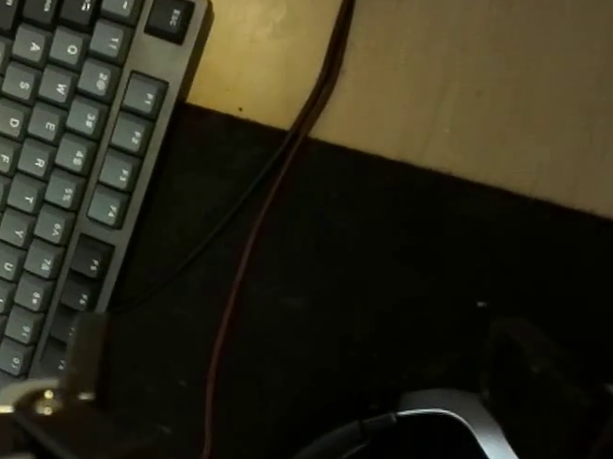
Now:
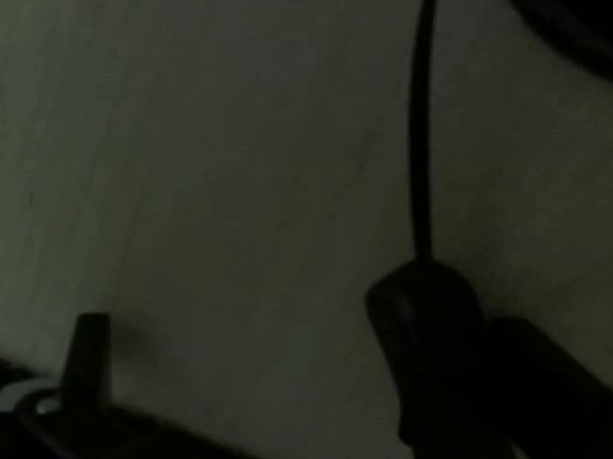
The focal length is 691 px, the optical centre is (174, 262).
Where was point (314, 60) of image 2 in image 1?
[603, 4]
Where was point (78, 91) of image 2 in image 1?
[497, 36]
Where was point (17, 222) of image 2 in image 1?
[468, 101]
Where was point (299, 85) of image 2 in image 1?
[598, 15]
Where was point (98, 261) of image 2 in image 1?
[507, 114]
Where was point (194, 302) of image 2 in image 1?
[555, 127]
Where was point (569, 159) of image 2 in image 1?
out of view
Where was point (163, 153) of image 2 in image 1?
[537, 57]
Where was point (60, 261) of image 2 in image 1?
[489, 117]
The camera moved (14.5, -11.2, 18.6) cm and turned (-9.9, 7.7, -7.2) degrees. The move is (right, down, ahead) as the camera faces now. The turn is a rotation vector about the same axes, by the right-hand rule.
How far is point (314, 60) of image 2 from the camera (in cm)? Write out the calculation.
Same point in image 1: (603, 4)
Lens distortion: small
With the camera's turn undone = (603, 4) rotated by (9.9, -7.7, 7.2) degrees = (545, -64)
Shift in x = 545 - 314 = 231 px
Pixels from centre = 545 - 174 = 371 px
Depth = (focal length * move right - pixels from centre * move ahead) / shift = (691 * 14.5 - 371 * 18.6) / 231 = (10019.5 - 6900.6) / 231 = 3118.9 / 231 = 13.5 cm
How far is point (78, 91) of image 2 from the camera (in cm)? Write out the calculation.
Same point in image 1: (497, 36)
Lens distortion: small
With the camera's turn undone = (497, 36) rotated by (9.9, -7.7, 7.2) degrees = (440, -49)
Shift in x = 440 - 78 = 362 px
Pixels from centre = 440 - 174 = 266 px
Depth = (focal length * move right - pixels from centre * move ahead) / shift = (691 * 14.5 - 266 * 18.6) / 362 = (10019.5 - 4947.6) / 362 = 5071.9 / 362 = 14.0 cm
